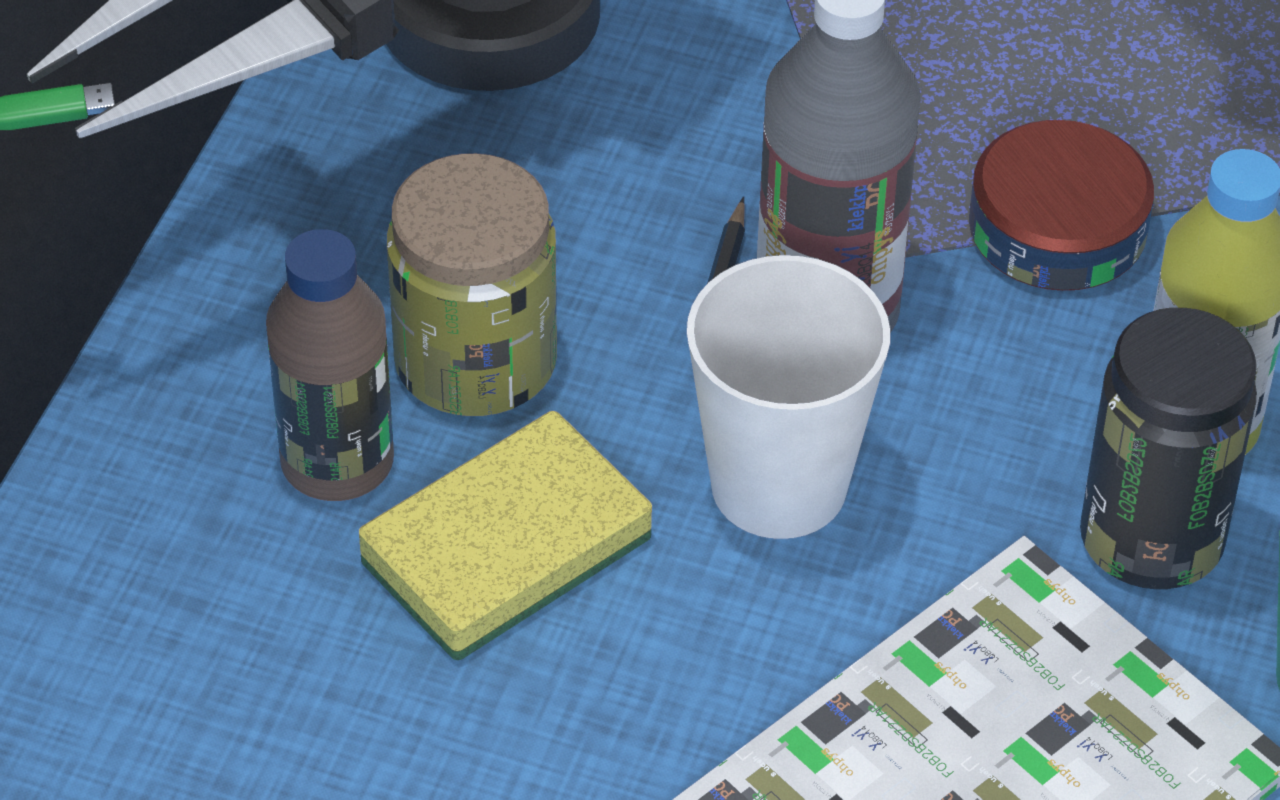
Q1. the depth at the sponge at <505, 534>? I need it in feet. Leave out the unit.
A1. 5.4

Q2. the depth at the jar at <1169, 448>? I need it in feet. Leave out the unit.
A2. 5.2

Q3. the depth at the spot at <539, 245>? I need it in feet. Leave out the unit.
A3. 5.4

Q4. the depth at the can at <1061, 205>? I need it in feet. Leave out the unit.
A4. 5.7

Q5. the depth at the spot at <1034, 791>? I need it in feet. Leave out the unit.
A5. 5.2

Q6. the depth at the cup at <785, 358>? I need it in feet. Leave out the unit.
A6. 5.5

Q7. Need depth of the spot at <153, 138> from the camera. I need it in feet. Leave out the unit.
A7. 6.5

Q8. Compute the depth of the spot at <685, 716> in camera coordinates. I need it in feet. Leave out the unit.
A8. 5.3

